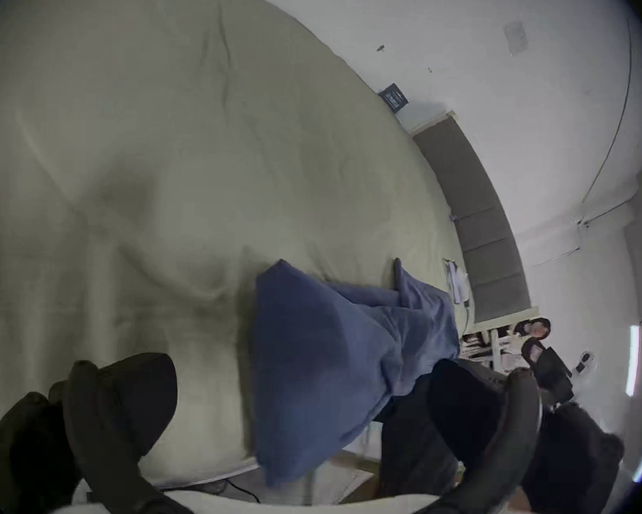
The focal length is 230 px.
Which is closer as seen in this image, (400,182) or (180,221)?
(180,221)

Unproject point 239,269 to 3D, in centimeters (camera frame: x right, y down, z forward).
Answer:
(-5.2, 0.8, 13.9)

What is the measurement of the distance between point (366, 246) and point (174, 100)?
256 mm

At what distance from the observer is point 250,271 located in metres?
0.146

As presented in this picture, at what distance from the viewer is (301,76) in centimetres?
31.8

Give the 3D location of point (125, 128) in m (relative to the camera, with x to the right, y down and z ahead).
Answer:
(-0.125, -0.084, 0.094)

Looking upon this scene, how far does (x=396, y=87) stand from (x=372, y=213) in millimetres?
1123

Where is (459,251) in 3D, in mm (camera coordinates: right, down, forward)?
(625, -22, 906)

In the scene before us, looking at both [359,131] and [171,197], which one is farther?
[359,131]

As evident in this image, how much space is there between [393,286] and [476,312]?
81.0 cm

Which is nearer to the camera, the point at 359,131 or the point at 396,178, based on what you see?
the point at 359,131

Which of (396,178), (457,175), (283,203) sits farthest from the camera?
(457,175)

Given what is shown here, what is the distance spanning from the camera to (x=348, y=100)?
1.528ft

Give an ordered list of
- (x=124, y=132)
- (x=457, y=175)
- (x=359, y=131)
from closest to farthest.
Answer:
(x=124, y=132) < (x=359, y=131) < (x=457, y=175)

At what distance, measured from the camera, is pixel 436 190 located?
0.945 m

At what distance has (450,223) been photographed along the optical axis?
3.002 ft

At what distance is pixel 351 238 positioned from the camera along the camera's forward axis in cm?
25.8

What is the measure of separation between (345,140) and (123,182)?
335 millimetres

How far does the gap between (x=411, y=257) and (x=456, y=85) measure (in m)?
1.270

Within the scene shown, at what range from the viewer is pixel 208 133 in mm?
146

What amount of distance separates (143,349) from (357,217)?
10.26 inches

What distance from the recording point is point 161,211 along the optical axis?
10.7cm

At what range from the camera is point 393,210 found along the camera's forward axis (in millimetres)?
413
